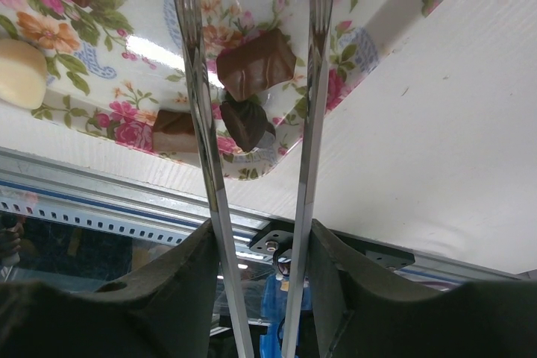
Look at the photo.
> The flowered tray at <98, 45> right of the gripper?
Nope.
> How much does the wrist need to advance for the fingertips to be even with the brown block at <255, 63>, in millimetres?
Approximately 53 millimetres.
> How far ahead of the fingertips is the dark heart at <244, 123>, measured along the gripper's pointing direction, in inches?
Roughly 1.9 inches ahead of the tips.
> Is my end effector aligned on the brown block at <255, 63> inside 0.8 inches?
Nope.
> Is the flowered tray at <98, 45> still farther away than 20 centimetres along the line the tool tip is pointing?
Nope.
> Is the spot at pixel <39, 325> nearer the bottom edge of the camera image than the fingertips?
Yep.
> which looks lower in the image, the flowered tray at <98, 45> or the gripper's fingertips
In the image, the gripper's fingertips appear lower than the flowered tray at <98, 45>.
